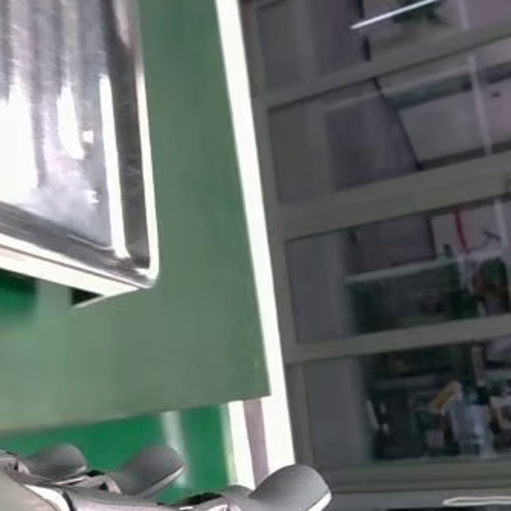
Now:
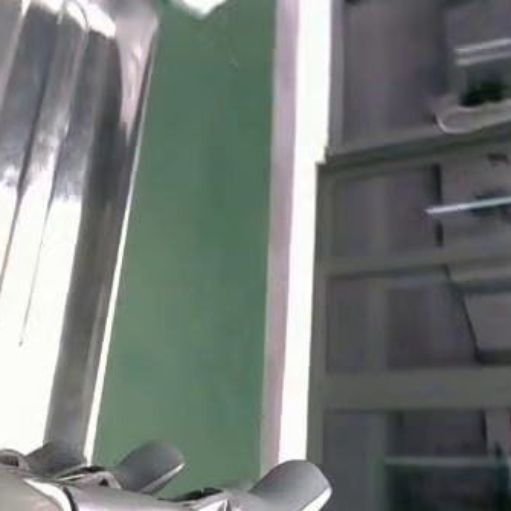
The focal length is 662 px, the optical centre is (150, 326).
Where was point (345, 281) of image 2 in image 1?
[283, 112]
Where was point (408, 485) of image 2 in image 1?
[369, 300]
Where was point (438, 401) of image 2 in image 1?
[388, 214]
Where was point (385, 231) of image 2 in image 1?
[316, 54]
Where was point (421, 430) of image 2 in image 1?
[376, 244]
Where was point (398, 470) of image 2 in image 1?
[359, 286]
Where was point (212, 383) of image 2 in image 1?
[199, 202]
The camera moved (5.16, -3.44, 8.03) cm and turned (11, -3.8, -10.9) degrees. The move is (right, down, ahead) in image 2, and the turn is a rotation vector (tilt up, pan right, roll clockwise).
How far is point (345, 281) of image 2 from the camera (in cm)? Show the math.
Match in image 1: (283, 112)
Lens distortion: small
With the camera's turn undone = (283, 112) rotated by (-11, 3.8, 10.9) degrees = (349, 275)
Shift in y = 275 − 281 = -6 px, too small to triangulate
Depth by eye ≈ 311.3 cm
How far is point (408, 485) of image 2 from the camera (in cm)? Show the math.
Match in image 1: (369, 300)
Lens distortion: small
With the camera's turn undone = (369, 300) rotated by (-11, 3.8, 10.9) degrees = (412, 476)
Shift in y = 476 − 485 = -9 px, too small to triangulate
Depth by eye ≈ 273.1 cm
